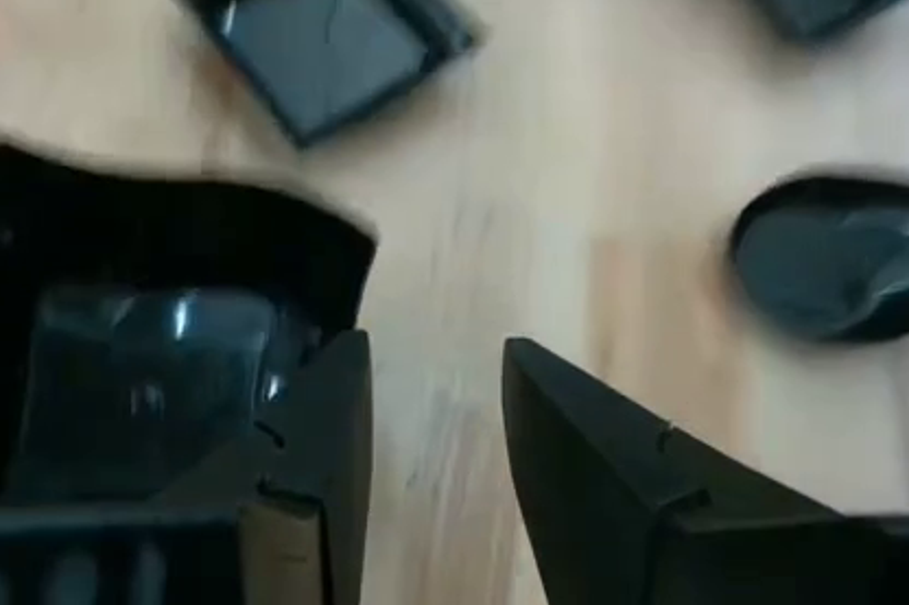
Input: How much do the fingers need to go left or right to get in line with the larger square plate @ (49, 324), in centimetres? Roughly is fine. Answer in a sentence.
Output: The left-right offset of the larger square plate @ (49, 324) with respect to the end effector is 8 centimetres left.
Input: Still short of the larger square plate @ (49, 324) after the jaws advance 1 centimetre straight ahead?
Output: yes
